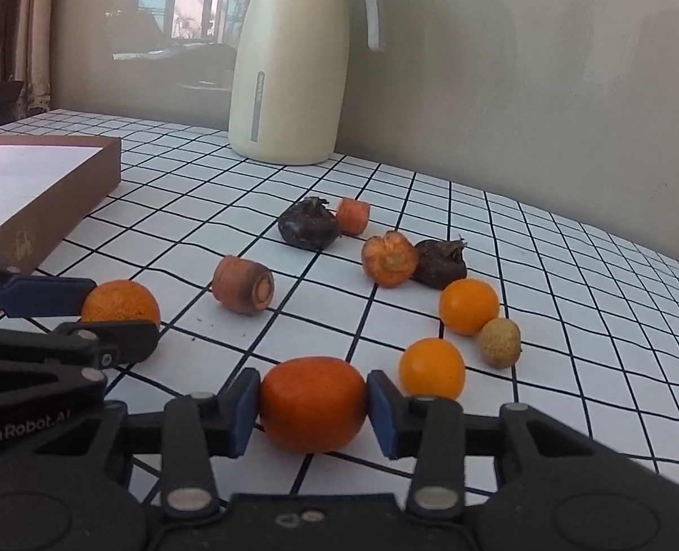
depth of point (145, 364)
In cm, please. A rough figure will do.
I'd say 18 centimeters.
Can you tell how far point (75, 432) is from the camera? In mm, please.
Estimated at 74 millimeters.
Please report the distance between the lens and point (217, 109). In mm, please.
594 millimeters, roughly.
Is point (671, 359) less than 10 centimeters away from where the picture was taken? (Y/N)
N
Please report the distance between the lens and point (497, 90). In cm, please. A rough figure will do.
49 centimeters or so.
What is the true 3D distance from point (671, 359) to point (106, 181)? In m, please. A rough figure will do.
Roughly 0.51 meters.
